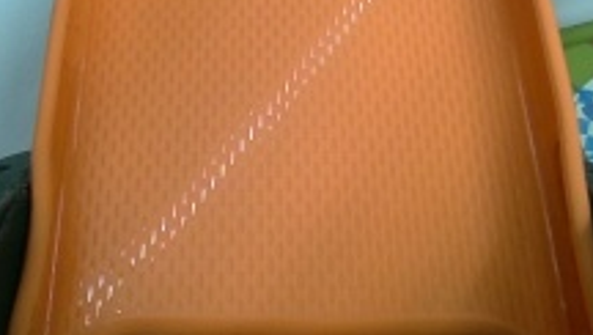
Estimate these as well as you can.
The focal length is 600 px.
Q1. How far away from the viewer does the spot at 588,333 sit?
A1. 7.5 centimeters.

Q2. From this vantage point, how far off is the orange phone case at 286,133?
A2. 8.6 centimeters.

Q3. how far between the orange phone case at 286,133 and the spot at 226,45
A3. 1.7 centimeters.

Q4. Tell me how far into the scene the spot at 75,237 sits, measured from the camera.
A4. 7.8 centimeters.

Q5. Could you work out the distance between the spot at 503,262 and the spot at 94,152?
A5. 5.7 centimeters.

